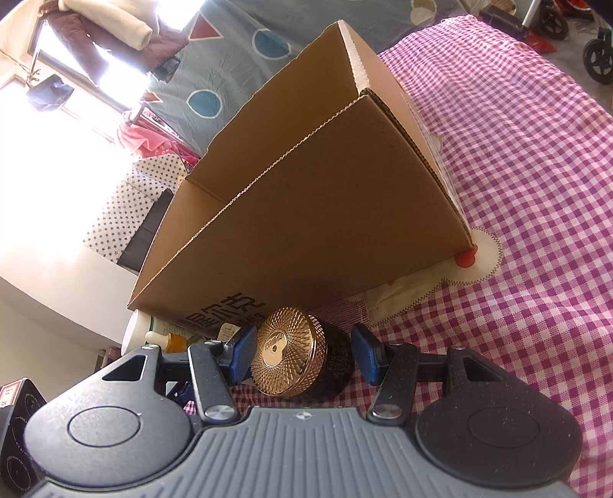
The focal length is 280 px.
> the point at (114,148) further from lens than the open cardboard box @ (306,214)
Yes
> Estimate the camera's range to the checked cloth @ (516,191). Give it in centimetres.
Roughly 12.9 centimetres.
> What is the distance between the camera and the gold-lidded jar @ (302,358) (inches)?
Close to 4.9 inches.
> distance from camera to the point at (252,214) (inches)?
Somewhere near 5.1 inches.
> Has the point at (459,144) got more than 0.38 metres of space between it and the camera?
No
